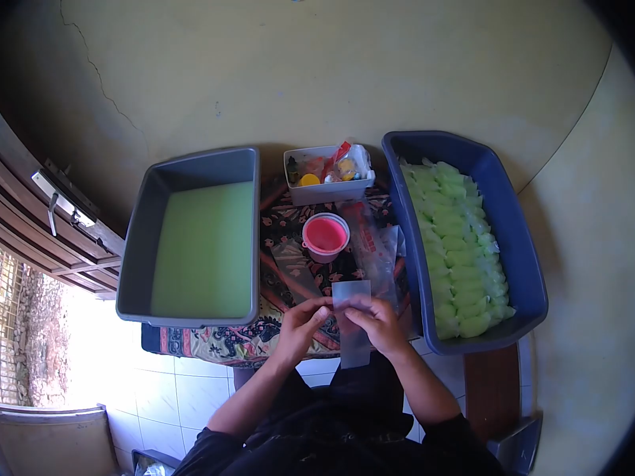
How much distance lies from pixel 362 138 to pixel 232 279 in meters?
0.444

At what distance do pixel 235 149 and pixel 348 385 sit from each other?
0.636 meters

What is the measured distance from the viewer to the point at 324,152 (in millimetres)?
567

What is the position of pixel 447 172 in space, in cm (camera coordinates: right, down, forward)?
(35.2, -17.8, 57.1)

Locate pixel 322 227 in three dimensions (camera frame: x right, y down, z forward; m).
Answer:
(0.011, -0.022, 0.482)

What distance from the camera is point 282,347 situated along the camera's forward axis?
0.346m

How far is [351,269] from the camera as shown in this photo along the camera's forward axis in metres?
0.524

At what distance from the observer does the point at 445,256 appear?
18.24 inches

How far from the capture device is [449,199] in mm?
538

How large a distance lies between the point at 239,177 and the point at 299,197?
16.4 cm

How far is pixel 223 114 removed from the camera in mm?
433

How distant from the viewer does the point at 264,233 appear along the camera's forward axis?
1.788 ft

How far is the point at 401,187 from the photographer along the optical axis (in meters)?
0.441

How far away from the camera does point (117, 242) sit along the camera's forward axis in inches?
22.27

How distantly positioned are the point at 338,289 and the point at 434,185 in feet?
1.266

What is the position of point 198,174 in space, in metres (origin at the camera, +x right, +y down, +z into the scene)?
(-0.295, -0.162, 0.543)

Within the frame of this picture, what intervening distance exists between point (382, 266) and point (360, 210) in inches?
5.97

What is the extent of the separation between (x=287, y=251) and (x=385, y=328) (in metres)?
0.279
